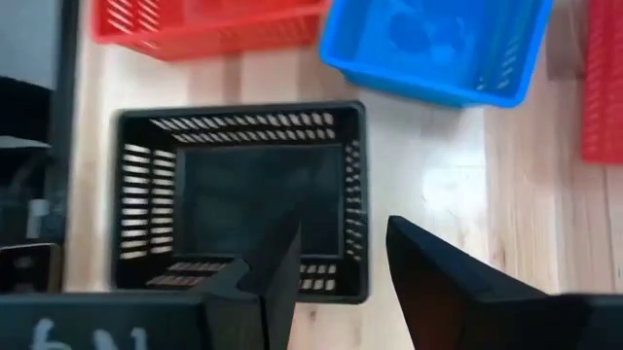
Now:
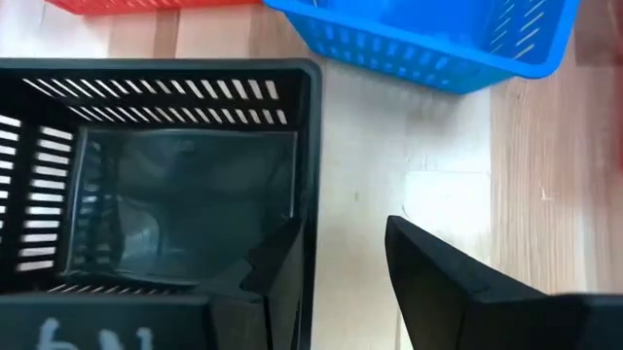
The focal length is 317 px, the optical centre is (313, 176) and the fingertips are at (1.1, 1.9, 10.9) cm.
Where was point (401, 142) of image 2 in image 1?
[418, 145]
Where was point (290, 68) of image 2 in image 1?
[343, 106]
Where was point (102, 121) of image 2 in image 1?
[195, 142]
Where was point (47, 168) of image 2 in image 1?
[161, 180]
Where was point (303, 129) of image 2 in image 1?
[348, 144]
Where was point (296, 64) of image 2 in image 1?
[347, 104]
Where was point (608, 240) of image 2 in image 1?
[573, 211]
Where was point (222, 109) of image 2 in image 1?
[289, 133]
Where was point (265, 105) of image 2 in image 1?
[319, 127]
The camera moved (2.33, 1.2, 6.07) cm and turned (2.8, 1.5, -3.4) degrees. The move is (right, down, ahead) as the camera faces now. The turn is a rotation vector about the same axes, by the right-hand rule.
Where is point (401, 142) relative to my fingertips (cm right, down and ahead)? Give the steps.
Same point in image 1: (418, 145)
Lens distortion: small
Corrected for the turn = (418, 145) rotated by (-2.8, -1.5, 3.4) degrees = (410, 167)
Shift in y = 167 - 142 = 25 px
Pixels from centre = 167 - 176 = -9 px
Depth = (focal length · move down - pixels from centre · move ahead) / shift = (317 · 1.2 - (-9) · 6.07) / 25 = (380.4 - (-54.63)) / 25 = 435.03 / 25 = 17.4 cm
Right of the camera = (x - centre x) · depth / focal length = (401 - 313) · 17.4 / 317 = 4.8 cm
Down from the camera = (y - centre y) · depth / focal length = (142 - 176) · 17.4 / 317 = -1.9 cm
From the fingertips = (right, down, depth) - fingertips = (4.8, -1.9, 17.4) - (1.1, 1.9, 10.9) = (3.7, -3.8, 6.5) cm
If I closed now, would that point be between the fingertips? no
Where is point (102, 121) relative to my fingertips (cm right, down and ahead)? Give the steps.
Same point in image 1: (195, 142)
Lens distortion: small
Corrected for the turn = (195, 142) rotated by (-2.8, -1.5, 3.4) degrees = (188, 150)
Shift in x = 188 - 102 = 86 px
Pixels from centre = 188 - 313 = -125 px
Depth = (focal length · move right - pixels from centre · move ahead) / shift = (317 · 2.33 - (-125) · 6.07) / 86 = (738.61 - (-758.75)) / 86 = 1497.36 / 86 = 17.4 cm
Right of the camera = (x - centre x) · depth / focal length = (102 - 313) · 17.4 / 317 = -11.6 cm
Down from the camera = (y - centre y) · depth / focal length = (121 - 176) · 17.4 / 317 = -3.0 cm
From the fingertips = (right, down, depth) - fingertips = (-11.6, -3.0, 17.4) - (1.1, 1.9, 10.9) = (-12.7, -4.9, 6.5) cm
If I closed now, would that point be between the fingertips? no
